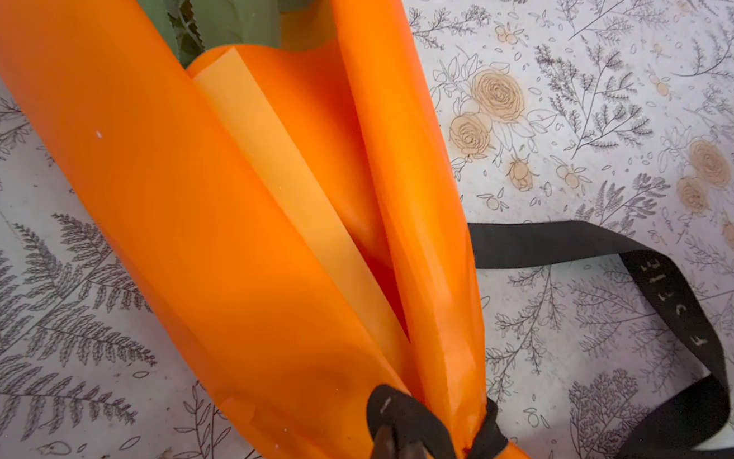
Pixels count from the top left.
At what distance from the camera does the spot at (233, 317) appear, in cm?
I'd say 13.1 centimeters.

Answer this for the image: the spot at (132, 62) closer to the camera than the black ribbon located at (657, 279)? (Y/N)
Y

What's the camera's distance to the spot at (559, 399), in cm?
Its depth is about 18.6 centimeters.

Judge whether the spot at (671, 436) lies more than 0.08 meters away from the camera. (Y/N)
Y

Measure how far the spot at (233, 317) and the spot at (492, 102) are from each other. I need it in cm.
Roughly 19.9 centimeters in a straight line.

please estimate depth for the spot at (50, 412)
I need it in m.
About 0.149 meters from the camera.

